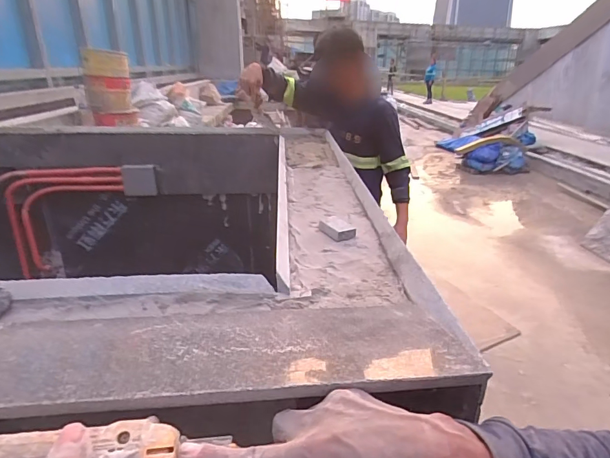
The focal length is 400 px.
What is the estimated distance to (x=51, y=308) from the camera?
1.795 feet

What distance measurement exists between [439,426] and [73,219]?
5.875ft

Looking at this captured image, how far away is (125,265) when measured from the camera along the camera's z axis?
6.003 feet

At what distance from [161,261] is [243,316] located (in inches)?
57.04

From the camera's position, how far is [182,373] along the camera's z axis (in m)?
0.350

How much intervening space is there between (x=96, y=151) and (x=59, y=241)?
0.447 meters

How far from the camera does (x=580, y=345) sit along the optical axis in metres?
2.139

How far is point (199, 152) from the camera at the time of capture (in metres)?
1.612

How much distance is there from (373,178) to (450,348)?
1.455m

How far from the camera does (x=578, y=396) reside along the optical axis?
1.791 m

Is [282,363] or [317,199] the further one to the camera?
[317,199]

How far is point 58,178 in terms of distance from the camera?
1637 millimetres

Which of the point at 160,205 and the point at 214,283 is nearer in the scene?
the point at 214,283

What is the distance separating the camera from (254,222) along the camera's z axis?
69.85 inches

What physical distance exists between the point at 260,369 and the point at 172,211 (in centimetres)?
148.5

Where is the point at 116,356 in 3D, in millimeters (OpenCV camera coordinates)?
(-177, 120, 394)

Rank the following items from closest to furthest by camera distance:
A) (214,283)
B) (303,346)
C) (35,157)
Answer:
(303,346) < (214,283) < (35,157)

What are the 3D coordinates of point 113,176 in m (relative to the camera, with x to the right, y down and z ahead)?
(-0.750, -0.205, 1.645)

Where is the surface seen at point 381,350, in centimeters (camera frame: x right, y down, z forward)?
(7.3, 11.5, 37.6)

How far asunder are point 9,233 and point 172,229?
620 millimetres

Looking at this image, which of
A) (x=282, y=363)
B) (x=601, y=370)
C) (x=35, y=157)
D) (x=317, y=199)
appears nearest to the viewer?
(x=282, y=363)

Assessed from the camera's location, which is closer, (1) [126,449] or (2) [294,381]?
(1) [126,449]

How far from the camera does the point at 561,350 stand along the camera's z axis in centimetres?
210.1
